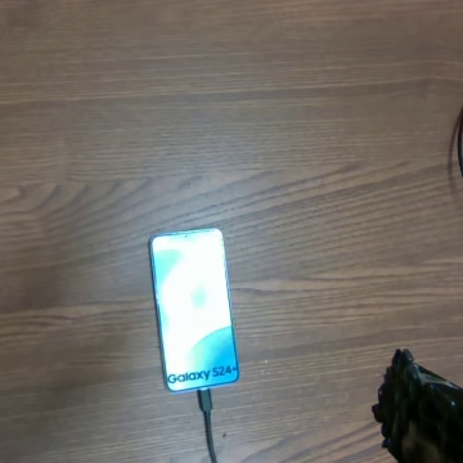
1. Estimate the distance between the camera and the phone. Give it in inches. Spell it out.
seventeen inches
